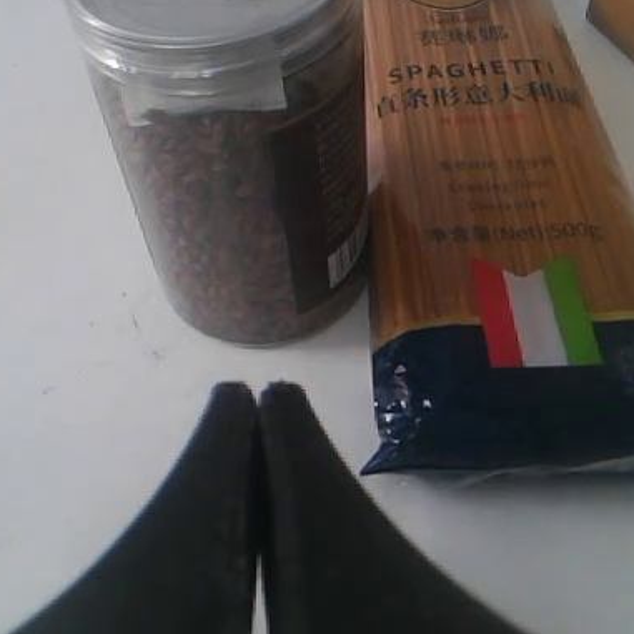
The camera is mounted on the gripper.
[INFO] the long spaghetti packet near (534, 348) ahead of fingertips along the gripper's pointing direction: 9.6 centimetres
[INFO] side shift to align with the long spaghetti packet near (534, 348): Right by 7.6 centimetres
